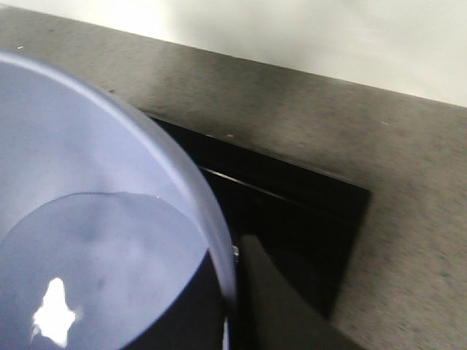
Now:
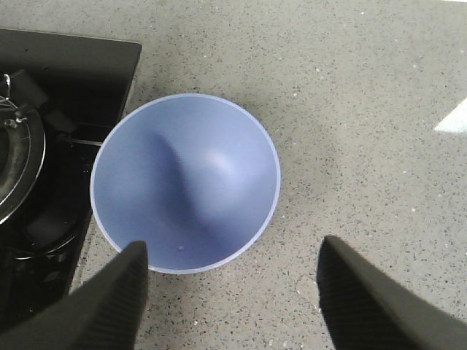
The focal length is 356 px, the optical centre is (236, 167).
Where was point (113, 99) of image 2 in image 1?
[329, 262]
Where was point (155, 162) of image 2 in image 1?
out of view
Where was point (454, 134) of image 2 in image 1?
out of view
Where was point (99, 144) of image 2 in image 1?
hidden
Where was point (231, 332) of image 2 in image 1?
out of view
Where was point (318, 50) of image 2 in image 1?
out of view
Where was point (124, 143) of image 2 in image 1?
out of view
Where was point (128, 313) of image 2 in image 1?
on the gripper
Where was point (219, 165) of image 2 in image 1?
out of view
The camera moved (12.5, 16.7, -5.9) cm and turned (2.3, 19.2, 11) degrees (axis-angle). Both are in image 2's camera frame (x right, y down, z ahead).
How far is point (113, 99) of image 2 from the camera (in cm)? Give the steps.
Match in image 1: (329, 262)
Lens distortion: small
With the camera's turn undone = (329, 262) rotated by (-2.3, -19.2, -11) degrees = (226, 266)
Parallax in y = 266 − 99 = 167 px
Pixels from centre = 266 − 167 = 99 px
Depth = (focal length × move down − pixels from centre × move ahead) ÷ parallax = (356 × 16.7 − 99 × (-5.9)) ÷ 167 = (5945.2 − (-584.1)) ÷ 167 = 6529.3 ÷ 167 = 39.1 cm
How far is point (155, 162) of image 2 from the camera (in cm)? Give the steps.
Match in image 1: out of view, so can't triangulate
Depth by eye ≈ 34.9 cm
